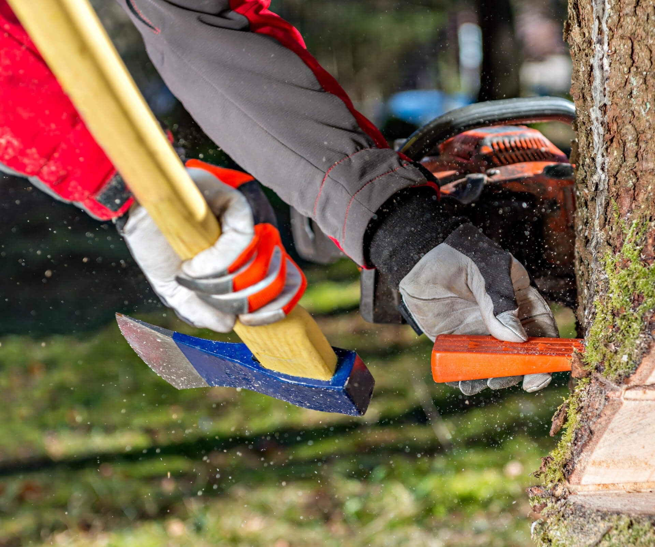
Prompt: Which is nearer in depth, the black elastic cuff at (406,230) or the spot at (132,139)?
Response: the spot at (132,139)

Prompt: If I'm looking through this camera, how far away is the chainsaw engine housing, in cm?
Response: 79.5 centimetres

Prompt: How far away does the orange plastic felling wedge at (498,356) sit from the point where this was shot, in cm?
Response: 62.3 centimetres

Prompt: what is the distance from camera to the spot at (393,68) minus the distance to the white leather work glove at (222,265)
Give it in cm.
Response: 50.2 centimetres

Prompt: Tell me the distance from the viewpoint to the spot at (45,127). Give it in cm.
Response: 52.0 centimetres

Prompt: Give the depth of the spot at (258,293) relative to the camera. Give it in cm.
Response: 59.1 centimetres

Prompt: Find the distance between the orange plastic felling wedge at (498,356) and the white leather work glove at (222,265). Give it in cm.
Response: 27.3 centimetres

